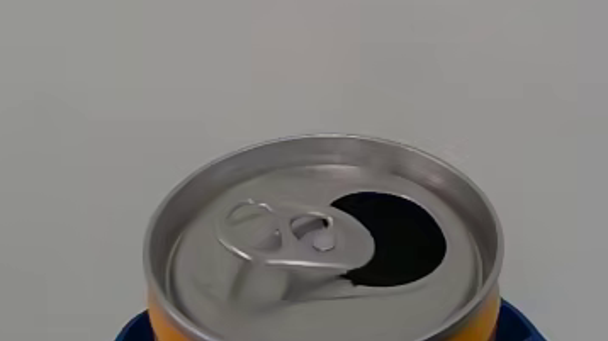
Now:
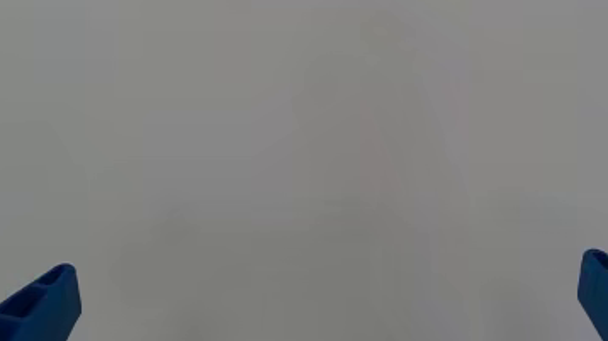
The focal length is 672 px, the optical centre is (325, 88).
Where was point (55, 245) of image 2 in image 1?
[119, 288]
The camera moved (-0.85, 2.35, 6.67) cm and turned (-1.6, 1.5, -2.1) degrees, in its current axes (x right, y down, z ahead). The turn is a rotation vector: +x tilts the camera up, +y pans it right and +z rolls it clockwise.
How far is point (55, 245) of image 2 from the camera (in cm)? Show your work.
Match in image 1: (119, 288)
Lens distortion: small
Without the rotation = (119, 288) rotated by (1.6, -1.5, 2.1) degrees = (94, 261)
Parallax in x = 94 - 55 = 39 px
Pixels from centre = 94 - 325 = -231 px
Depth = (focal length × move right - pixels from centre × move ahead) / parallax = (672 × (-0.85) - (-231) × 6.67) / 39 = (-571.2 - (-1540.77)) / 39 = 969.57 / 39 = 24.9 cm
